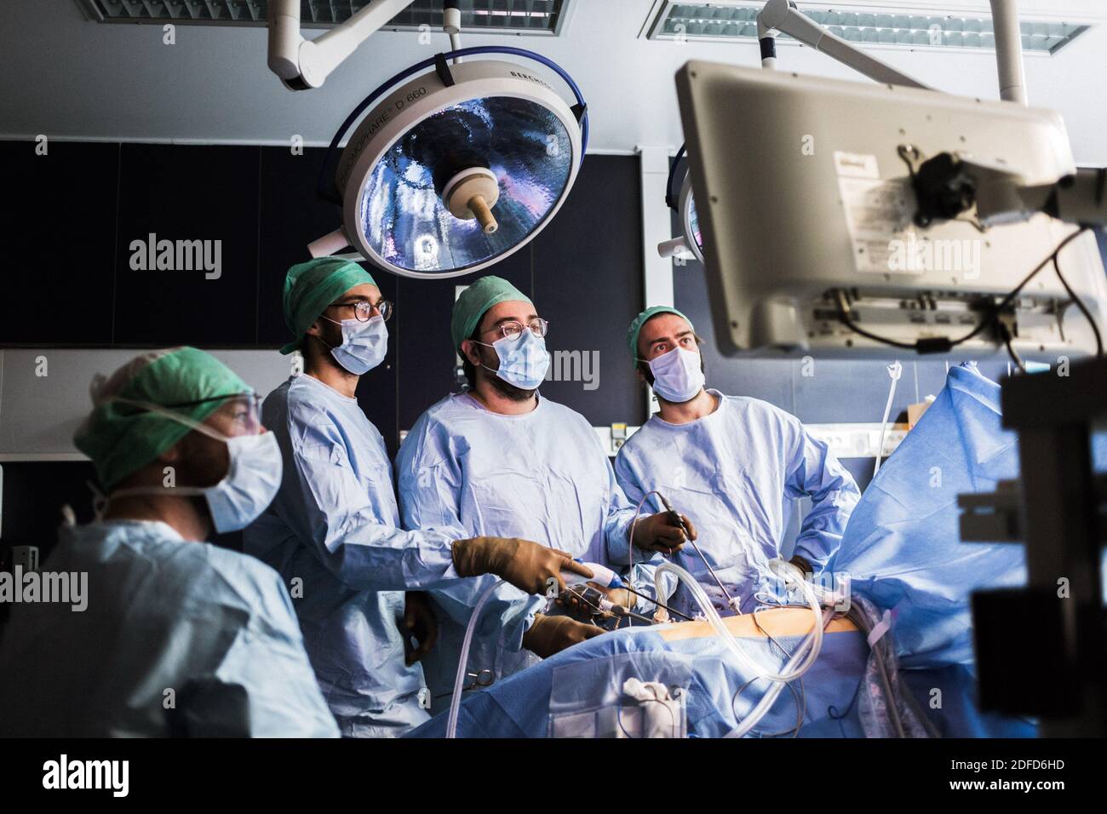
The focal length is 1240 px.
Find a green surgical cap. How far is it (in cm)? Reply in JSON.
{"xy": [146, 427], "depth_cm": 199.2}
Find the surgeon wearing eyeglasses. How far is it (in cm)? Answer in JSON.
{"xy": [358, 514], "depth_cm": 259.7}
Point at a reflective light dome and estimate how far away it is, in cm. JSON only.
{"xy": [449, 154], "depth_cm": 245.1}
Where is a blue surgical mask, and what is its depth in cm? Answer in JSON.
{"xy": [238, 478], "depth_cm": 203.9}
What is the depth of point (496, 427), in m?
3.204
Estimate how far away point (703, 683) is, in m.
2.256
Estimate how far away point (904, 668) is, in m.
2.349
